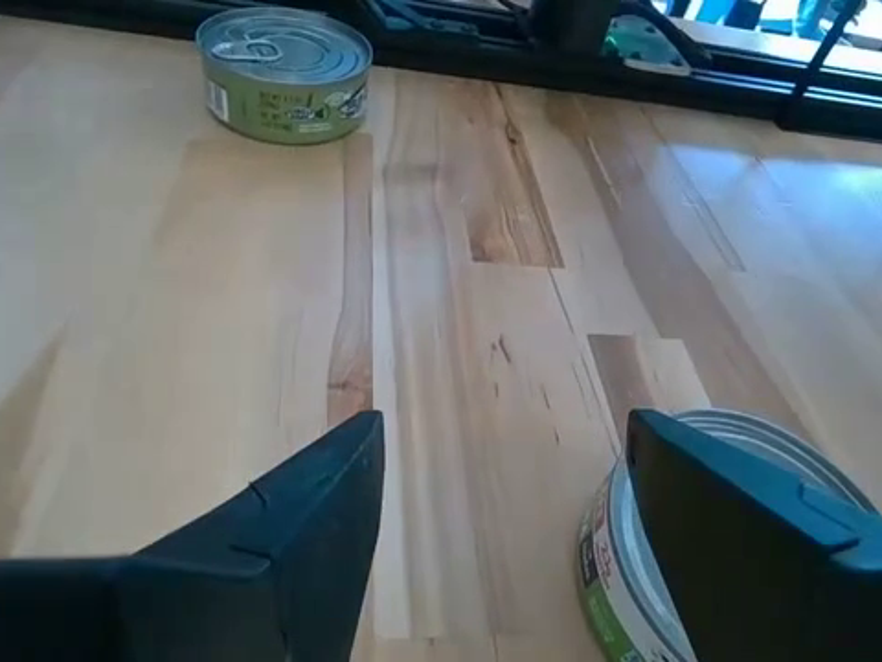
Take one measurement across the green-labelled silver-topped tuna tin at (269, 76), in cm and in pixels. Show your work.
Real size: about 7.8 cm
Endpoints: (206, 76), (366, 76)
Size in pixels = 366 - 206 = 160 px
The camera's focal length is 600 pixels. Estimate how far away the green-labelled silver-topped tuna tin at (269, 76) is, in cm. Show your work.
Distance from the camera = focal length * real size / size in pixels = 600 * 7.8 / 160 = 29.2 cm
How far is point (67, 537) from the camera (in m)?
0.16
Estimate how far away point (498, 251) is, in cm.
27.7
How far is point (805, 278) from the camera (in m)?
0.31
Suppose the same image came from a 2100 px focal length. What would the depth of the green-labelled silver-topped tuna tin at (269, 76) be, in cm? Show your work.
Distance from the camera = focal length * real size / size in pixels = 2100 * 7.8 / 160 = 102.4 cm
